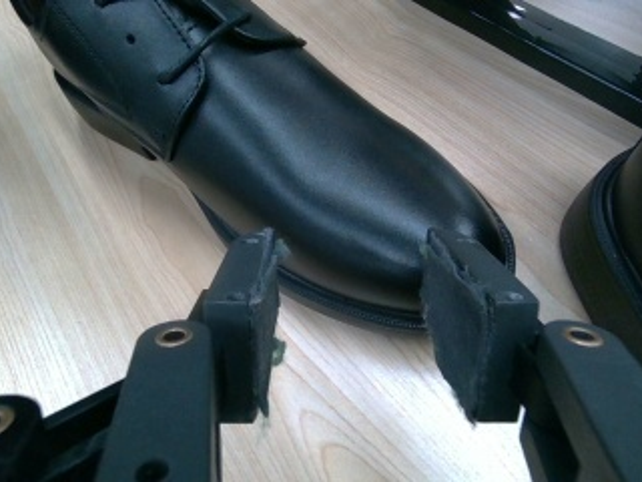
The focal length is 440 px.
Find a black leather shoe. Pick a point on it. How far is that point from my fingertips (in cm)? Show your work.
Where the fingertips would meet: at (350, 266), depth ≈ 11.2 cm
Black leather shoe: at (187, 77), depth ≈ 16.9 cm
Forward = object depth − fingertip depth = 16.9 − 11.2 = 5.7 cm
Right of the fingertips ≈ -5.9 cm
Down from the fingertips ≈ -7.0 cm
Total distance = √(forward² + right² + down²) = √(5.7² + (-5.9)² + (-7.0)²) = 10.8 cm
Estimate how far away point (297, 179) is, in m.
0.16
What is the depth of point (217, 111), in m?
0.17
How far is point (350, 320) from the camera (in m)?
0.19
